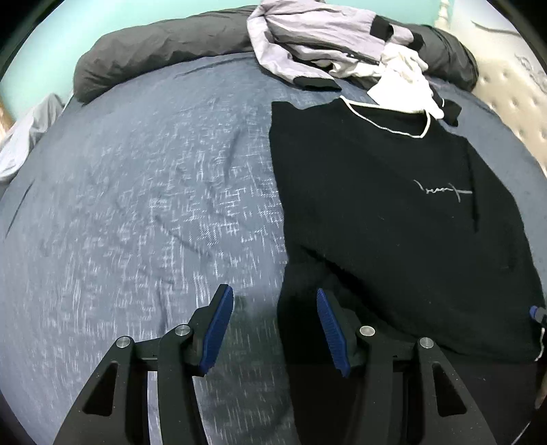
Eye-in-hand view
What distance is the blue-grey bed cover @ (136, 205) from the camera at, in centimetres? 17.6
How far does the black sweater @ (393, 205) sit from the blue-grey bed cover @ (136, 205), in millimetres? 245
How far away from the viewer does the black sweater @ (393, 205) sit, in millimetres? 167
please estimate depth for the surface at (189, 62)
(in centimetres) 43.7
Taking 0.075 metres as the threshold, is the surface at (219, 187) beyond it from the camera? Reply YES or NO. YES
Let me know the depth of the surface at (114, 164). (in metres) 0.214
